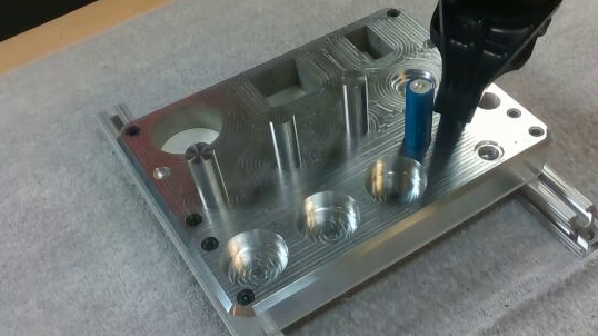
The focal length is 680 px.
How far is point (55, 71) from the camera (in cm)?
58.2
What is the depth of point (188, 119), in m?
0.47
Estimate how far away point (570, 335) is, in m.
0.41
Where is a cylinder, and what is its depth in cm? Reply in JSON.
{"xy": [418, 89], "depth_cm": 40.4}
